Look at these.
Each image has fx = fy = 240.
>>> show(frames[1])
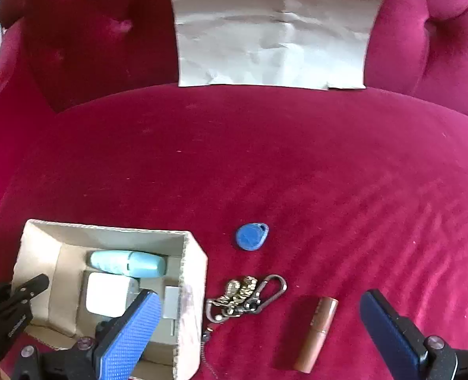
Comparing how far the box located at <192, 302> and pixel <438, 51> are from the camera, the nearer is the box located at <192, 302>.
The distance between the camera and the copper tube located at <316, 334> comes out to 17.1 cm.
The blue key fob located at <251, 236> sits 23.2 cm from the camera.
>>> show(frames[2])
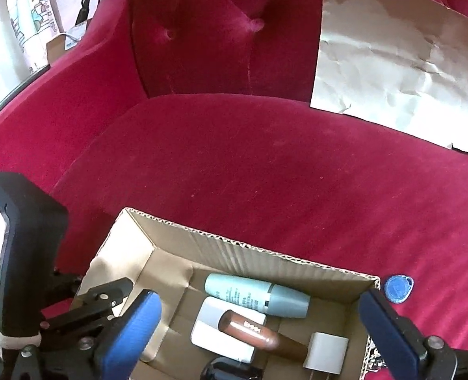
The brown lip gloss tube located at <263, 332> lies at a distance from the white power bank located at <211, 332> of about 4.3 cm.
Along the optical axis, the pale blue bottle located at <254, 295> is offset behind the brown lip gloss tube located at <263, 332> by 3.4 cm.
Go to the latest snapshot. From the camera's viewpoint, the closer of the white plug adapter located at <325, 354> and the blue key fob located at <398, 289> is the white plug adapter.
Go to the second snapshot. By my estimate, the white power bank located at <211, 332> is 15.7 cm from the camera.
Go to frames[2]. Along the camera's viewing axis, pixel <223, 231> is 24.2 cm out.
